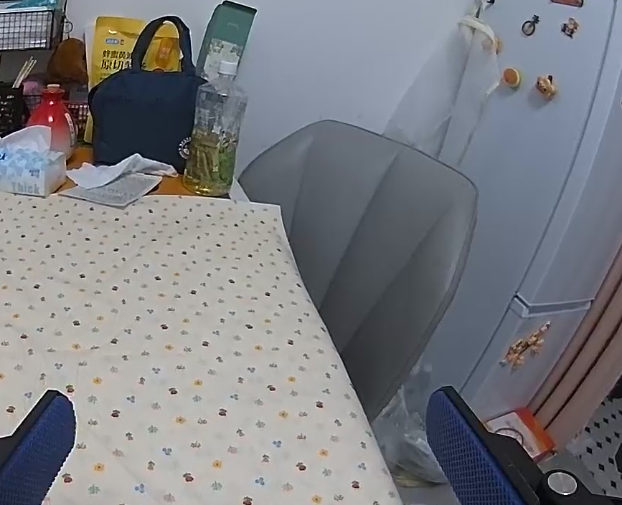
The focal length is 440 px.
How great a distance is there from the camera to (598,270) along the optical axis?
3.889 feet

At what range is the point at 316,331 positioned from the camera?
488mm

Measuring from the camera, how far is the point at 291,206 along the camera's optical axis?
860mm

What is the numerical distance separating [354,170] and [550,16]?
29.85 inches

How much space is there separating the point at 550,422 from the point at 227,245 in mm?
1430

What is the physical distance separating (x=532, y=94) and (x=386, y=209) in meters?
0.632

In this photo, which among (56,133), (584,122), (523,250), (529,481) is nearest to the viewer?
(529,481)

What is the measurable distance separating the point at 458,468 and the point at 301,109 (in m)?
1.174

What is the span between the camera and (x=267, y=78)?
1.100 metres

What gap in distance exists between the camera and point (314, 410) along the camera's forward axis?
1.252ft

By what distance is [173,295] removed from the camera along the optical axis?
47.2 cm

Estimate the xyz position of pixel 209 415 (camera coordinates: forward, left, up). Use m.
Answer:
(0.342, 0.082, -0.136)

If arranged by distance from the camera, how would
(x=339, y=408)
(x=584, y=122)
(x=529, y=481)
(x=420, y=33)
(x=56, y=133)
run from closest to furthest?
(x=529, y=481), (x=339, y=408), (x=56, y=133), (x=584, y=122), (x=420, y=33)

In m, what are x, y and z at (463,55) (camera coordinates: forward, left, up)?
(1.215, -0.486, 0.604)

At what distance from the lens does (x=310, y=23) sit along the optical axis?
1.063 m

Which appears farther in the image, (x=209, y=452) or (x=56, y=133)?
(x=56, y=133)

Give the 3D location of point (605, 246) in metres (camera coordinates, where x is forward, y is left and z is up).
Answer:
(1.132, -0.906, 0.029)

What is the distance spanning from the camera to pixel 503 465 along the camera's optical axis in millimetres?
77

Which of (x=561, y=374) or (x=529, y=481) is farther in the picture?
(x=561, y=374)

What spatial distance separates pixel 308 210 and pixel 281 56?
495 mm

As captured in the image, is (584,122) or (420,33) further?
(420,33)

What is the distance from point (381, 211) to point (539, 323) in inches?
27.45

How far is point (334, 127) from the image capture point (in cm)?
87.2
